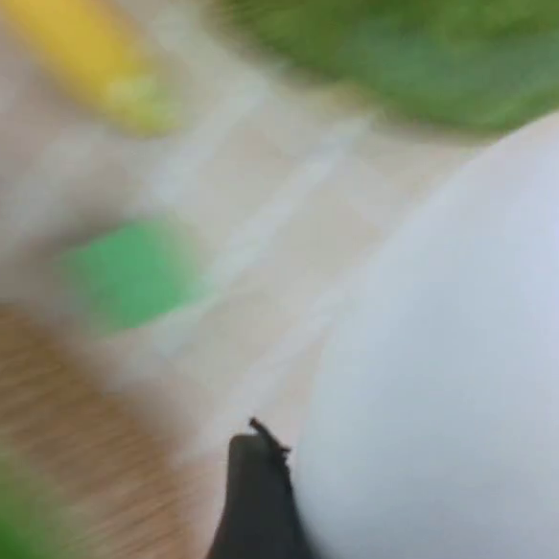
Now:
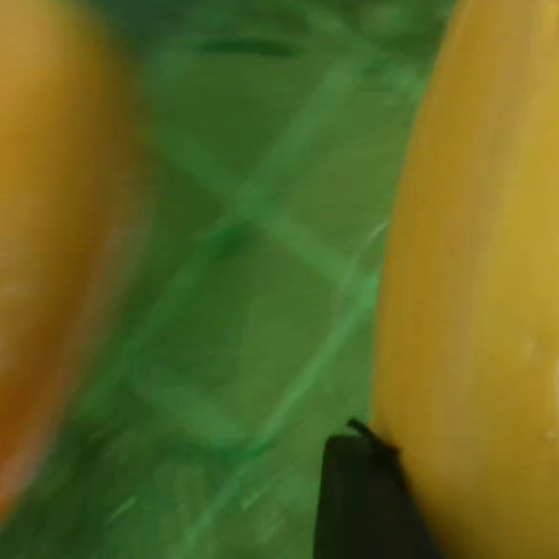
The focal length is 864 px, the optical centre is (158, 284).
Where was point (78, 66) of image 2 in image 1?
out of view
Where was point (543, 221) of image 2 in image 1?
out of view
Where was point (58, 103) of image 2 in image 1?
out of view
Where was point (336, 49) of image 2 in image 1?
out of view
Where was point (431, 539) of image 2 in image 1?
on the gripper
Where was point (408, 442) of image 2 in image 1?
moved
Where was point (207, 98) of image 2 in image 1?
out of view
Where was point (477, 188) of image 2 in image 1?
out of view
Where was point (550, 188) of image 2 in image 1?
out of view
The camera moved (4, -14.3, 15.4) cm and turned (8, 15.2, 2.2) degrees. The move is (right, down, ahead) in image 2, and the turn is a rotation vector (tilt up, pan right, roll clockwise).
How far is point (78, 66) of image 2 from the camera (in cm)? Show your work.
Same point in image 1: out of view, so can't triangulate
Depth ≈ 18.5 cm
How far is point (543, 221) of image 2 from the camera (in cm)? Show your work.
Same point in image 1: out of view, so can't triangulate
Depth ≈ 9.1 cm
